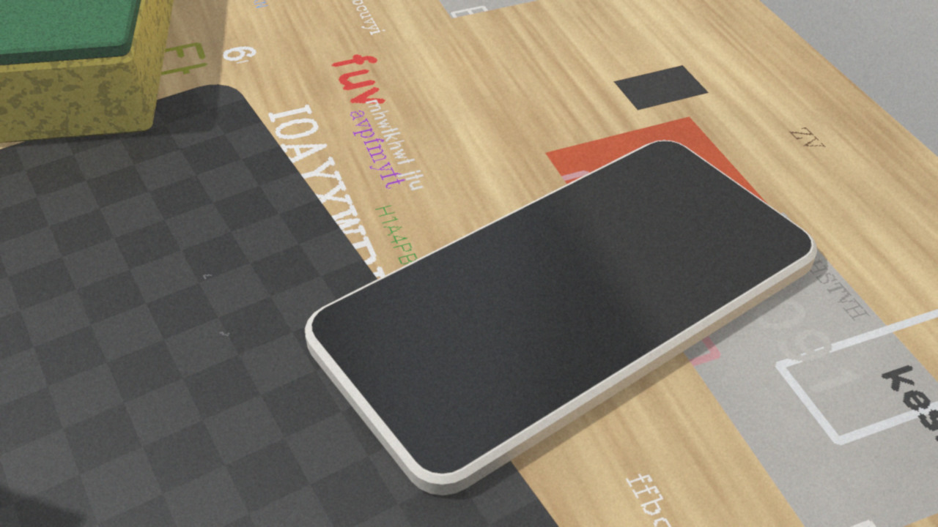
What is the distance between the camera and the surface at (175, 348)?
A) 11.3 inches B) 20.5 inches
A)
Looking at this photo, what's the depth of the phone near (552, 310)?
A) 19.9 inches B) 6.3 inches C) 3.5 inches D) 11.2 inches
D)
distance from camera to the surface at (710, 267)?
A) 11.6 inches B) 5.1 inches C) 3.4 inches D) 7.7 inches
A)
camera to the surface at (626, 71) distance pls
A) 15.1 inches B) 10.0 inches
A)
Camera-to-surface at (218, 401) range?
A) 15.7 inches B) 7.3 inches C) 10.7 inches
C)
depth from camera for the surface at (174, 3)
A) 16.6 inches B) 11.6 inches C) 8.0 inches D) 23.9 inches
A)
I'd like the distance from the camera to the surface at (429, 364).
A) 6.7 inches B) 10.6 inches C) 16.8 inches
B)
Tell me the distance from the camera to the surface at (578, 290).
A) 16.2 inches B) 11.4 inches
B)
